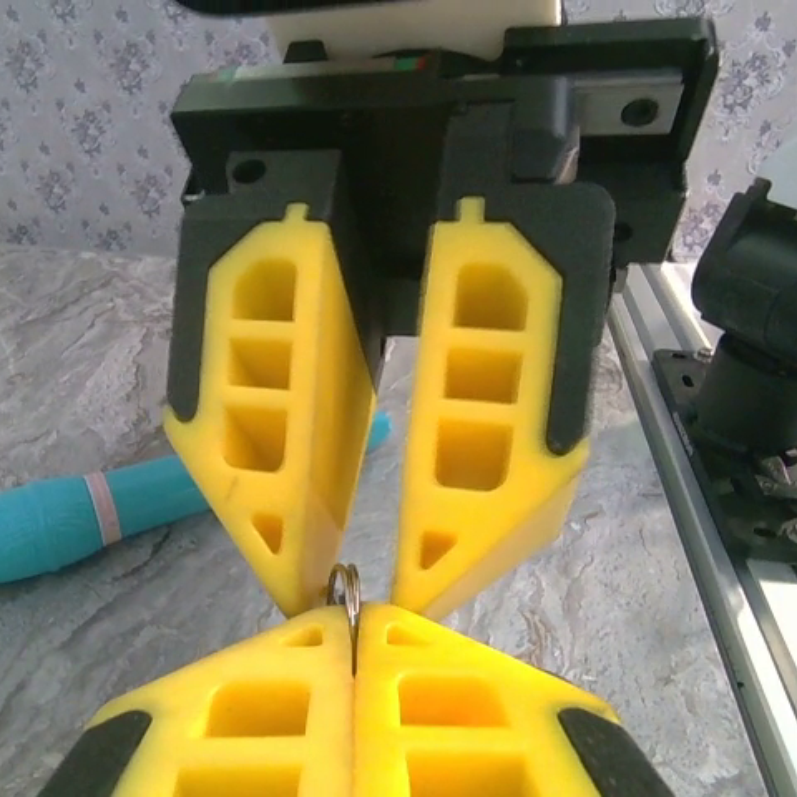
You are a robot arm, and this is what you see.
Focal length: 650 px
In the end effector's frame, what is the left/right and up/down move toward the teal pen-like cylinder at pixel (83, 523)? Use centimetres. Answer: 12.6 centimetres left / 11.5 centimetres down
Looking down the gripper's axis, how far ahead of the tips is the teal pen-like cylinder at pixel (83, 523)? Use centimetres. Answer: 18.4 centimetres
